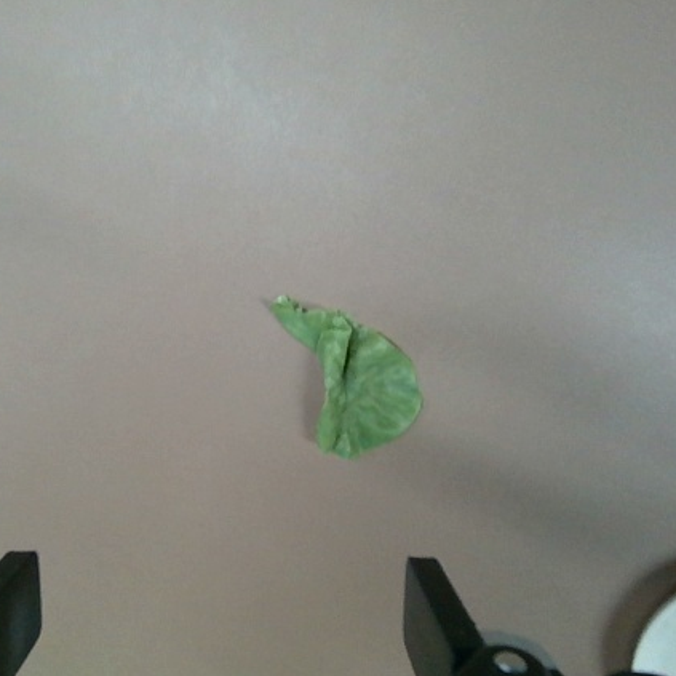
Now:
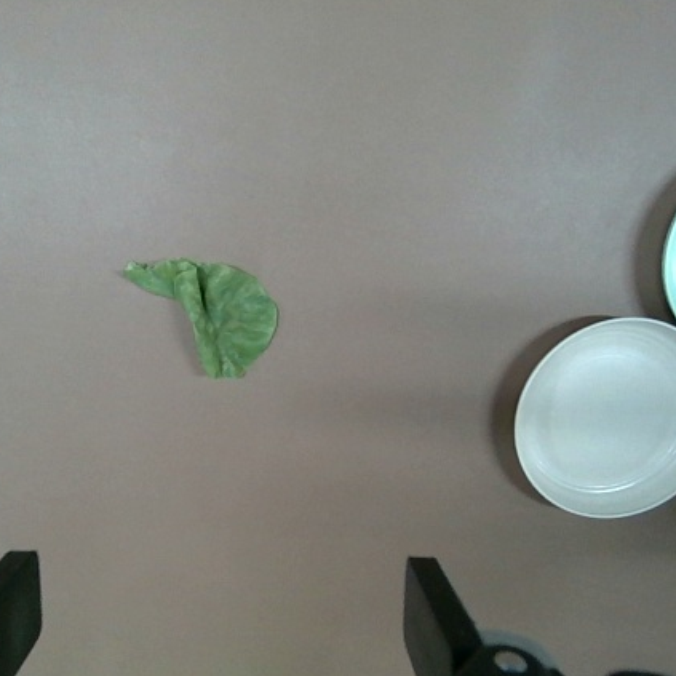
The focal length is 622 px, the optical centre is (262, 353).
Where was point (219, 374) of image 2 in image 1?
[331, 449]
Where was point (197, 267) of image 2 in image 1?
[352, 329]
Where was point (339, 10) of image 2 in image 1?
[634, 98]
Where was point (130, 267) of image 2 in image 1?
[279, 300]
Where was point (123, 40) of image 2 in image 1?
[368, 53]
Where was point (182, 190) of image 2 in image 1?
[368, 240]
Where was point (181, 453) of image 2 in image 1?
[257, 509]
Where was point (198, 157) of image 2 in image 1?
[401, 210]
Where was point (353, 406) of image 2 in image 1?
[462, 537]
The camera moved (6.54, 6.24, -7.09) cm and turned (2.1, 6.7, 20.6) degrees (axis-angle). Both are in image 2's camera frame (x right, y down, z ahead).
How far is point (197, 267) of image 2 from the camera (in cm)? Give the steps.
In image 1: (352, 329)
Lens distortion: small
Corrected for the turn = (352, 329) rotated by (-2.1, -6.7, -20.6) degrees = (270, 335)
Parallax in x = 270 - 197 = 73 px
Pixels from centre = 270 - 262 = 8 px
Depth = (focal length × move right - pixels from centre × move ahead) / parallax = (622 × 6.54 - 8 × (-7.09)) / 73 = (4067.88 - (-56.72)) / 73 = 4124.6 / 73 = 56.5 cm
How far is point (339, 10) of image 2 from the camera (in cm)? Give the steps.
In image 1: (634, 98)
Lens distortion: small
Corrected for the turn = (634, 98) rotated by (-2.1, -6.7, -20.6) degrees = (438, 42)
Parallax in x = 438 - 339 = 99 px
Pixels from centre = 438 - 262 = 176 px
Depth = (focal length × move right - pixels from centre × move ahead) / parallax = (622 × 6.54 - 176 × (-7.09)) / 99 = (4067.88 - (-1247.84)) / 99 = 5315.72 / 99 = 53.7 cm
